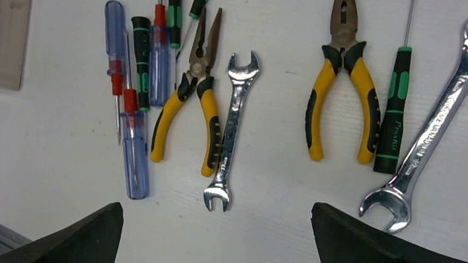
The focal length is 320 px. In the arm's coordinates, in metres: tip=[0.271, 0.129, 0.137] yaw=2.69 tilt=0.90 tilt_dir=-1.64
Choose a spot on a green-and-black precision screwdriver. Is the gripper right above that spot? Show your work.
Green-and-black precision screwdriver: pixel (392, 120)
Where the gripper would land: (289, 182)
Offset right in the picture ≈ 0.083 m
Offset up in the picture ≈ 0.051 m
Picture right, in the arm's axes = (cos(yaw), sin(yaw)) = (cos(2.69), sin(2.69)) = (-0.900, 0.436)
Picture up, in the arm's axes = (-sin(yaw), cos(yaw)) = (-0.436, -0.900)
Move = offset right × picture right + offset up × picture up = 0.083 × (-0.900, 0.436) + 0.051 × (-0.436, -0.900) = (-0.097, -0.010) m
Target = tip + move = (0.271, 0.129) + (-0.097, -0.010) = (0.174, 0.119) m
Distance to move = √((-0.097)² + (-0.010)²) = 0.098 m
Lined up (within 0.02 m)? 0.098 ≥ 0.02, so no
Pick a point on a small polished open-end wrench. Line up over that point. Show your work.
Small polished open-end wrench: pixel (227, 136)
Where the gripper would land: (289, 182)
Offset right in the picture ≈ -0.057 m
Offset up in the picture ≈ 0.044 m
Picture right, in the arm's axes = (cos(yaw), sin(yaw)) = (cos(2.69), sin(2.69)) = (-0.900, 0.436)
Picture up, in the arm's axes = (-sin(yaw), cos(yaw)) = (-0.436, -0.900)
Move = offset right × picture right + offset up × picture up = -0.057 × (-0.900, 0.436) + 0.044 × (-0.436, -0.900) = (0.032, -0.064) m
Target = tip + move = (0.271, 0.129) + (0.032, -0.064) = (0.303, 0.065) m
Distance to move = √(0.032² + (-0.064)²) = 0.072 m
Lined up before the move (within 0.02 m)? 0.072 ≥ 0.02, so no
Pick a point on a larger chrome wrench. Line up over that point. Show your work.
Larger chrome wrench: pixel (433, 136)
Where the gripper would land: (289, 182)
Offset right in the picture ≈ 0.110 m
Offset up in the picture ≈ 0.038 m
Picture right, in the arm's axes = (cos(yaw), sin(yaw)) = (cos(2.69), sin(2.69)) = (-0.900, 0.436)
Picture up, in the arm's axes = (-sin(yaw), cos(yaw)) = (-0.436, -0.900)
Move = offset right × picture right + offset up × picture up = 0.110 × (-0.900, 0.436) + 0.038 × (-0.436, -0.900) = (-0.116, 0.014) m
Target = tip + move = (0.271, 0.129) + (-0.116, 0.014) = (0.155, 0.143) m
Distance to move = √((-0.116)² + 0.014²) = 0.117 m
Lined up before the move (within 0.02 m)? 0.117 ≥ 0.02, so no
